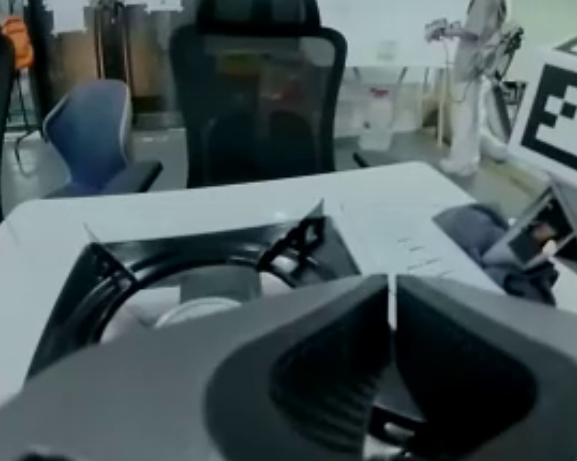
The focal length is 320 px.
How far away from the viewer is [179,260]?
24.9 centimetres

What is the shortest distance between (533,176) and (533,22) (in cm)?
219.0

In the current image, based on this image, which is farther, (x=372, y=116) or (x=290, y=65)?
(x=372, y=116)

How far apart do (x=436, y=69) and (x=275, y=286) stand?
3.125 meters

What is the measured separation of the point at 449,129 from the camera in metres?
2.722

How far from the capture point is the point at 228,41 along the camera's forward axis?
0.827 meters

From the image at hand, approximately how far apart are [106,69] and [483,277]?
3.420 m

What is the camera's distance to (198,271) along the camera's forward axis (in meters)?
0.246

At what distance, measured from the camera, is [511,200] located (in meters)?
1.913

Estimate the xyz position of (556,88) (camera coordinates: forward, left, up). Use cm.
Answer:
(11.6, -13.6, 6.5)

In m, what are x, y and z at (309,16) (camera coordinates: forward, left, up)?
(0.793, -0.030, 0.599)

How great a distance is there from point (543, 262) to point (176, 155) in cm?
276.9

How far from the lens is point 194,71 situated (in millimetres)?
860

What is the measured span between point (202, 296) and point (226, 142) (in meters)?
0.779

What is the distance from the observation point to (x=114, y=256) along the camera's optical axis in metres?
0.244

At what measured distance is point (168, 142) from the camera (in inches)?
113.05

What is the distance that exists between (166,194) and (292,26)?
626mm

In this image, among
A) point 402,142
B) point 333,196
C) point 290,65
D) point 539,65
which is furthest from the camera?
point 402,142

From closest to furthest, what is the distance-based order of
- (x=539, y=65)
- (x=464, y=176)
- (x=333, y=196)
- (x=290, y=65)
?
(x=539, y=65) → (x=333, y=196) → (x=290, y=65) → (x=464, y=176)

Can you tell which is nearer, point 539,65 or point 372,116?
point 539,65

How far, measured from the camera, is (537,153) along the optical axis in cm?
13.9

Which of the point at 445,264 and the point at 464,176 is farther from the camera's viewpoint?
the point at 464,176

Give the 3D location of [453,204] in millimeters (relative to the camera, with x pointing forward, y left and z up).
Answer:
(441, -239, 28)
